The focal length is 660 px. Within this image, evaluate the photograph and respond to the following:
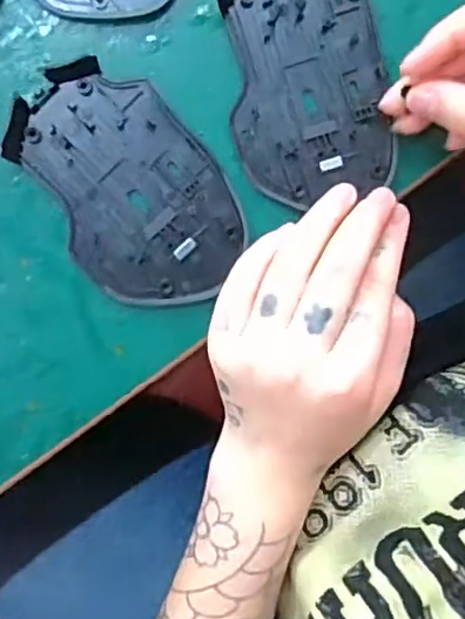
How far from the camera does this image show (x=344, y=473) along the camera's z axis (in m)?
0.357

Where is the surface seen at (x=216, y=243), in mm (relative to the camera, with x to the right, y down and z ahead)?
(-7, -31, 300)

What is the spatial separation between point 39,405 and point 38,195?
97 millimetres

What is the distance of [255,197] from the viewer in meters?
0.298

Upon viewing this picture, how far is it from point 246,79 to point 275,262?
0.084 m

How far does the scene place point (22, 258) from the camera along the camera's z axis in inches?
11.78

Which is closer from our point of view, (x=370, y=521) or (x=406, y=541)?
(x=406, y=541)

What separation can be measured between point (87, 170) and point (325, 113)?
0.110 meters

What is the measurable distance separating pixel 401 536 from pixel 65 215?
0.690ft

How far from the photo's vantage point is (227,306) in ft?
0.952

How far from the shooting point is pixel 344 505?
1.162 ft

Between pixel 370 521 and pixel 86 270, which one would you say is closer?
pixel 86 270

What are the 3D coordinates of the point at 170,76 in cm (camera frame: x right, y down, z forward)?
(-2.7, -10.4, 29.2)

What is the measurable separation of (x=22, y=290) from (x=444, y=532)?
214 millimetres

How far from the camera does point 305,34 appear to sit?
0.295 meters

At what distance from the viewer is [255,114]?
0.295m

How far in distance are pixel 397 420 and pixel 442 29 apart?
0.622 ft

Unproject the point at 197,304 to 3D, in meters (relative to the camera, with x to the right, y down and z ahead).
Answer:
(-0.016, -0.003, 0.304)

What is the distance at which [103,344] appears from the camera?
0.308m

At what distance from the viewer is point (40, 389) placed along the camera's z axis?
310 millimetres

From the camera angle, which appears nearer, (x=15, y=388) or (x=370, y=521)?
(x=15, y=388)
